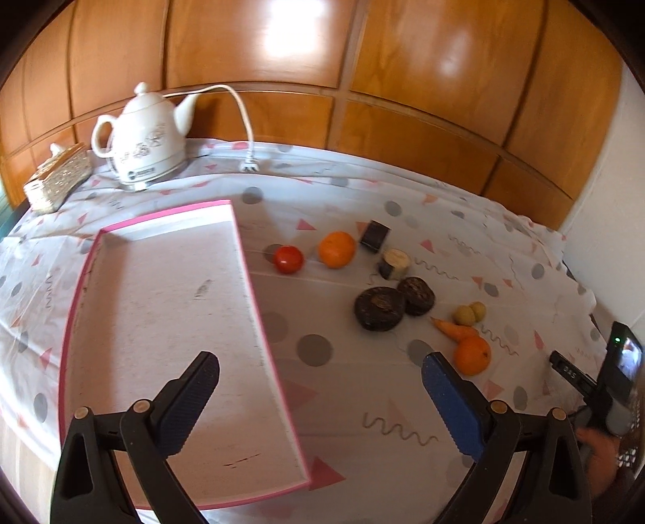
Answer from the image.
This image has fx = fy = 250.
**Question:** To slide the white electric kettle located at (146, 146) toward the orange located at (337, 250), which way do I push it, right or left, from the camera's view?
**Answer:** right

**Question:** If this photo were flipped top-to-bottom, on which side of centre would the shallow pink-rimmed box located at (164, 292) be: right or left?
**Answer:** left

